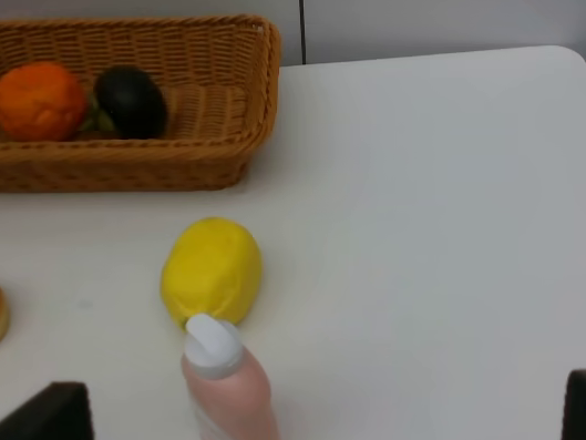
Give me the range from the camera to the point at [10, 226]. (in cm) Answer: 54.5 centimetres.
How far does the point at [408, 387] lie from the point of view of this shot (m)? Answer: 0.433 metres.
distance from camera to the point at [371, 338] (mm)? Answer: 459 millimetres.
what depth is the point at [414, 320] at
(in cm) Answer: 46.7 centimetres.
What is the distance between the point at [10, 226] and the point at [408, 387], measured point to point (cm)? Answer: 33.4 centimetres.
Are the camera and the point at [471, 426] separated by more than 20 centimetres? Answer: Yes.
